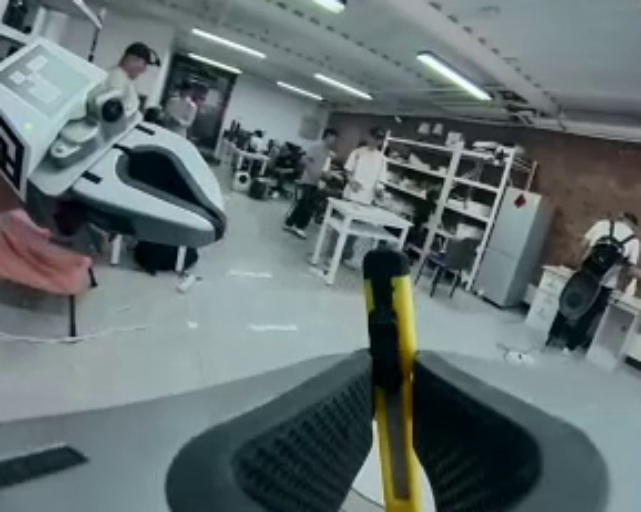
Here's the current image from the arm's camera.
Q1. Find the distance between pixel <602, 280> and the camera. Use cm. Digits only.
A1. 282.8

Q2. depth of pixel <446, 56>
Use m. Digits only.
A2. 4.076

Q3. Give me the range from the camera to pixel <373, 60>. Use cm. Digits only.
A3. 518.9

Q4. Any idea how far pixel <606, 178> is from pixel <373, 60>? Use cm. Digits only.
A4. 431.3

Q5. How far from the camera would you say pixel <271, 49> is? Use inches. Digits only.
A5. 233.2

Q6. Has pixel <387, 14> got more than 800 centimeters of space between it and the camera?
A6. no

